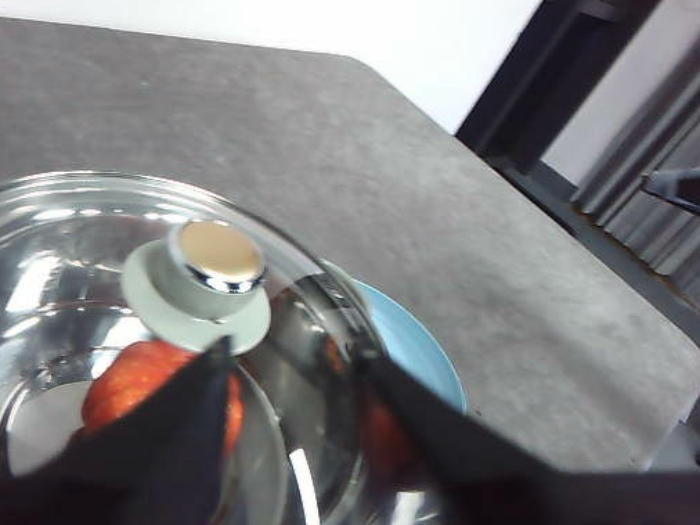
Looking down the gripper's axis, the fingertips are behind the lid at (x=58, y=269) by 8.2 inches.
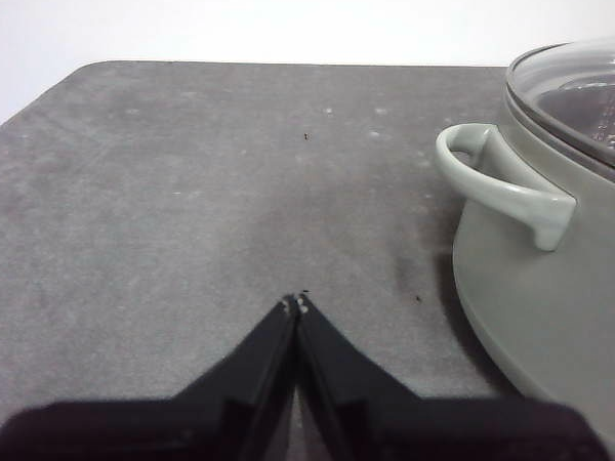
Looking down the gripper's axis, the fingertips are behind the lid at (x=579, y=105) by 6.9 inches.
